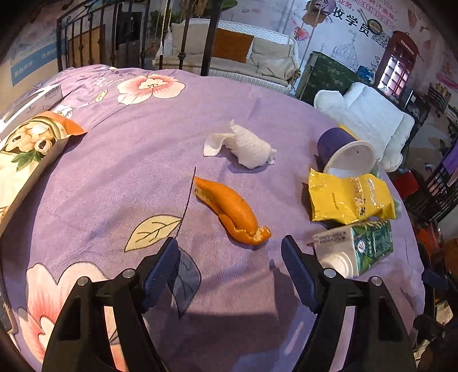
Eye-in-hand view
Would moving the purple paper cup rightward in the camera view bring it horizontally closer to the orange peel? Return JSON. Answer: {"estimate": "no"}
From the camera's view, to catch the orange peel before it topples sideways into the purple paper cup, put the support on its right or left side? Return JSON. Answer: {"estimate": "right"}
